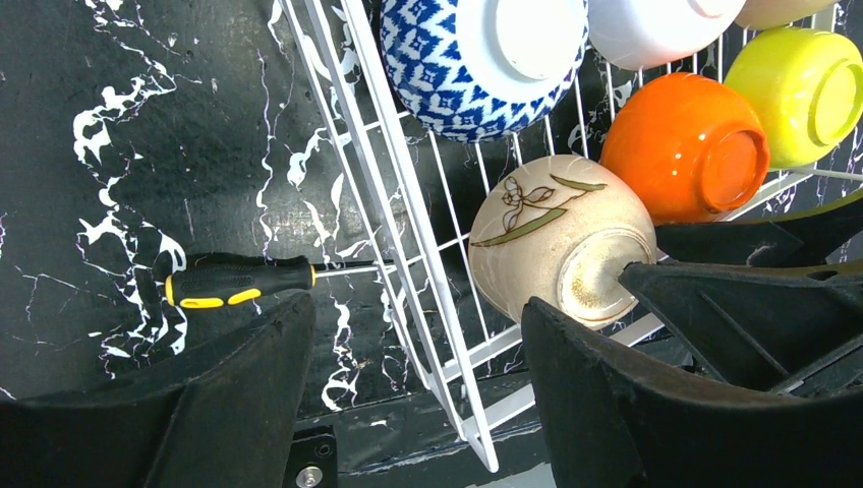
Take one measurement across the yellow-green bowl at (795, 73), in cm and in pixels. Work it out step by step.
Physical size ≈ 9.6 cm
Edge pixels: (770, 30), (836, 144)
Apparent size = √((836 - 770)² + (144 - 30)²) = 132 px
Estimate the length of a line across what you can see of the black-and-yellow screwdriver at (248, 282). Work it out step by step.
Physical size ≈ 12.4 cm
Edge pixels: (165, 290), (366, 272)
Apparent size = √((366 - 165)² + (290 - 272)²) = 202 px
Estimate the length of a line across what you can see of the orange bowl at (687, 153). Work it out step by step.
Physical size ≈ 10.0 cm
Edge pixels: (638, 92), (739, 206)
Apparent size = √((739 - 638)² + (206 - 92)²) = 152 px
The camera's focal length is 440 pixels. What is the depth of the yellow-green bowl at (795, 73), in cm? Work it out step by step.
Depth = focal length × physical size / apparent size = 440 × 9.6 / 132 = 32.0 cm
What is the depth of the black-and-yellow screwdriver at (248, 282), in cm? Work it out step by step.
Depth = focal length × physical size / apparent size = 440 × 12.4 / 202 = 27.0 cm
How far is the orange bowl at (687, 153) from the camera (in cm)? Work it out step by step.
Depth = focal length × physical size / apparent size = 440 × 10.0 / 152 = 28.9 cm
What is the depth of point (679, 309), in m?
0.21
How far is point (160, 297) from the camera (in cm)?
26.3
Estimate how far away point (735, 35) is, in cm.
37.3
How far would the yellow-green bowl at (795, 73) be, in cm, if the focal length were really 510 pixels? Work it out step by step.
Depth = focal length × physical size / apparent size = 510 × 9.6 / 132 = 37.1 cm
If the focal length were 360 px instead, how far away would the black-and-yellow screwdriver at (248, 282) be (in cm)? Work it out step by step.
Depth = focal length × physical size / apparent size = 360 × 12.4 / 202 = 22.1 cm
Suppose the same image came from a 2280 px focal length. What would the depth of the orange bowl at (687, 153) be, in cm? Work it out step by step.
Depth = focal length × physical size / apparent size = 2280 × 10.0 / 152 = 150.0 cm
